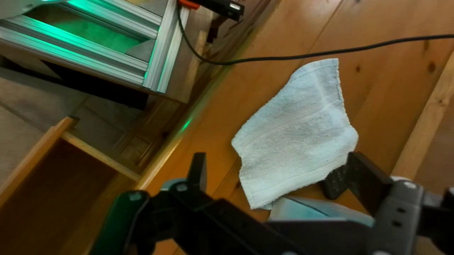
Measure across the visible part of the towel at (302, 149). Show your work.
Actual size ≈ 13.7 cm
Endpoints: (273, 96), (320, 180)
Apparent size = √((320 − 273)² + (180 − 96)²) = 96 px
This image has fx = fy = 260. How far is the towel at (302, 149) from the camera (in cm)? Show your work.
Distance from the camera = focal length × actual size / apparent size = 260 × 13.7 / 96 = 37.1 cm
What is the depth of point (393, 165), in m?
0.511
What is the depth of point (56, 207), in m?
0.488
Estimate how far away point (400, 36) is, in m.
0.500
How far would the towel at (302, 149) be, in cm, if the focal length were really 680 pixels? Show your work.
Distance from the camera = focal length × actual size / apparent size = 680 × 13.7 / 96 = 97.0 cm
